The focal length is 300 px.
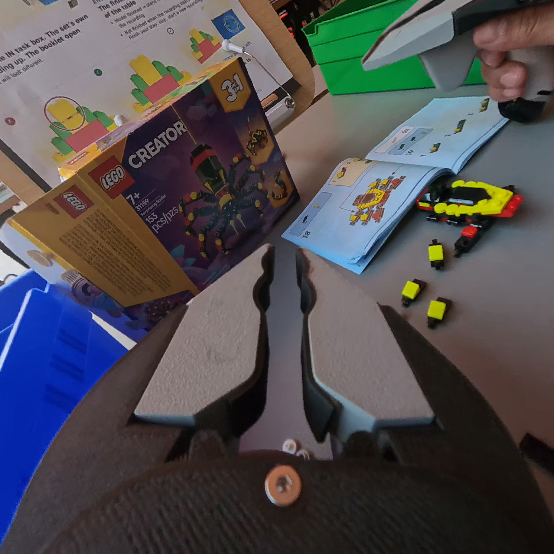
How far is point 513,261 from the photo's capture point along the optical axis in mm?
180

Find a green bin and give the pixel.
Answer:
(374, 35)

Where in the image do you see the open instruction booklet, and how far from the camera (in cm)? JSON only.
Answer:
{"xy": [393, 197], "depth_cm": 24.0}

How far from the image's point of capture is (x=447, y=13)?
18.8 centimetres

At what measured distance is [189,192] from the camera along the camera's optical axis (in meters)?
0.239

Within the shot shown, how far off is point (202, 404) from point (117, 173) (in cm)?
18.9

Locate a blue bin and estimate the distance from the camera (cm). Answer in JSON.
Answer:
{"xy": [7, 383], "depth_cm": 14.3}

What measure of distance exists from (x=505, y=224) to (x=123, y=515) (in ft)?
0.813

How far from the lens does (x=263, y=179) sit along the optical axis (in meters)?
0.286

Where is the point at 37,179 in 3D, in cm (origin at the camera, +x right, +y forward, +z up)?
(-20.6, 26.7, 8.5)

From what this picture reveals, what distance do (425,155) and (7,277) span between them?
8.094 ft

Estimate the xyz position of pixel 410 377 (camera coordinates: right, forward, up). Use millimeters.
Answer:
(33, 71, -24)

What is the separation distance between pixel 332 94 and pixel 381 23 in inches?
5.95

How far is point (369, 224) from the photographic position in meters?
0.241

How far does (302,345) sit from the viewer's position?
0.085 metres

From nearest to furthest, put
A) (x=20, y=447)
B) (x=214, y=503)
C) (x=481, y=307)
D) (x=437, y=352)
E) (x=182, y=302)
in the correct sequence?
(x=214, y=503)
(x=437, y=352)
(x=20, y=447)
(x=481, y=307)
(x=182, y=302)

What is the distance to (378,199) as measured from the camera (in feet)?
0.816

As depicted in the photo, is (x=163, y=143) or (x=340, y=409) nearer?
(x=340, y=409)

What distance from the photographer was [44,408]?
155 mm

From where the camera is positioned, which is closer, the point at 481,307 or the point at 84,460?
the point at 84,460
